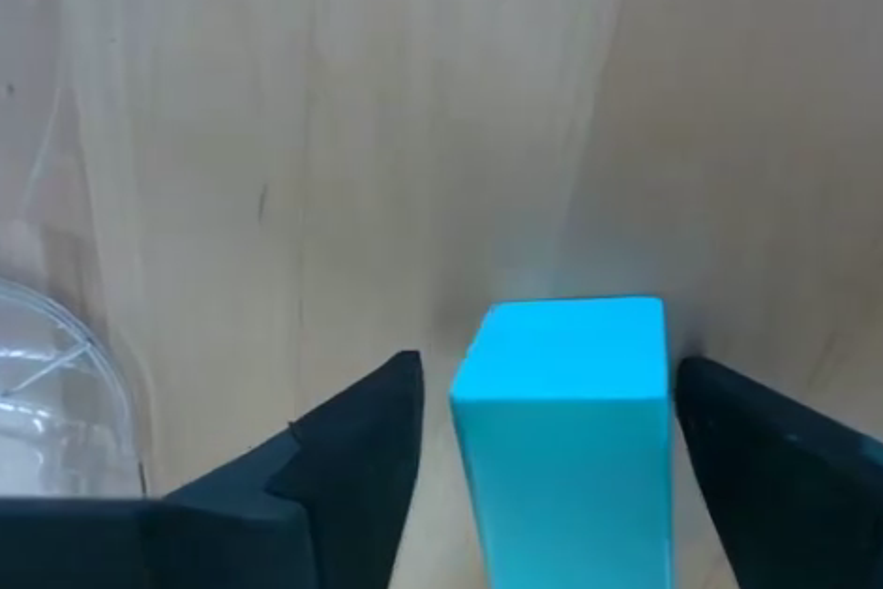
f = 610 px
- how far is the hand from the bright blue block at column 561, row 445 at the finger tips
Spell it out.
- Three centimetres
